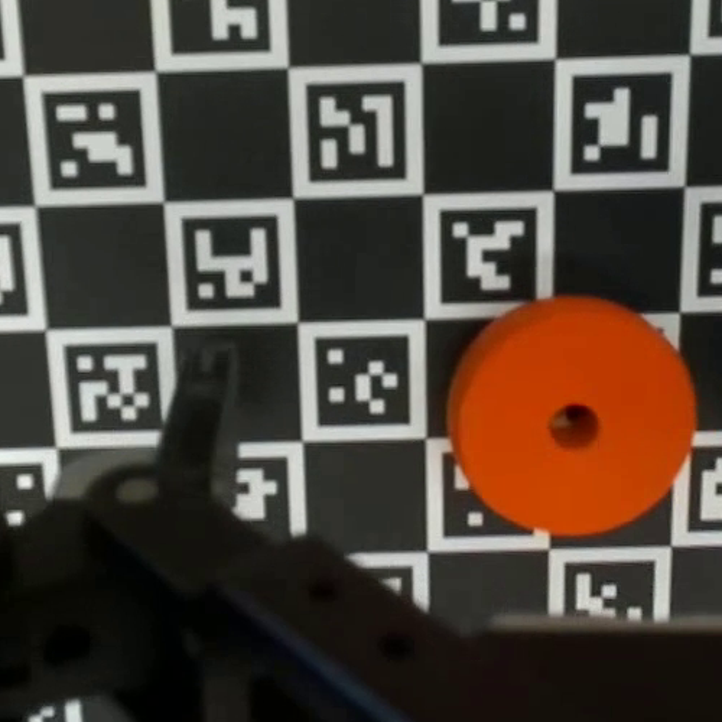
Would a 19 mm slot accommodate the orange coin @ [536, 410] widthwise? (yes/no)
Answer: no
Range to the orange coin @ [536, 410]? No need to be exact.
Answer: 0.16 m
